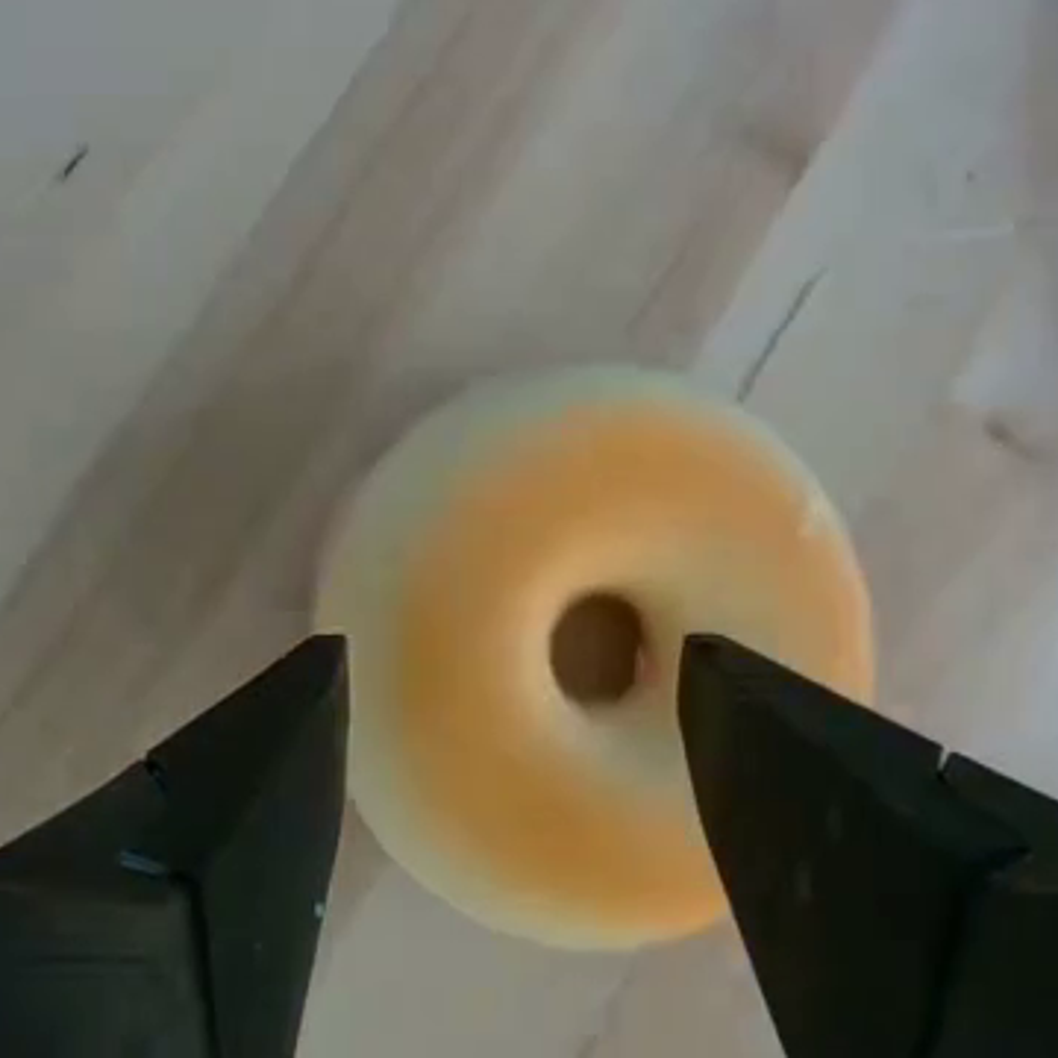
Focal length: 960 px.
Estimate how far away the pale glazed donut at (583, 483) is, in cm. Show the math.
True size ~ 7.9 cm
Edge pixels: (421, 879), (737, 408)
Apparent size = sqrt((737 - 421)**2 + (879 - 408)**2) = 567 px
Distance = focal length * true size / apparent size = 960 * 7.9 / 567 = 13.4 cm
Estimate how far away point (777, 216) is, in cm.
17.3
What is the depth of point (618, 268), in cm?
16.5
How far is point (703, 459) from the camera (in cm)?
13.3
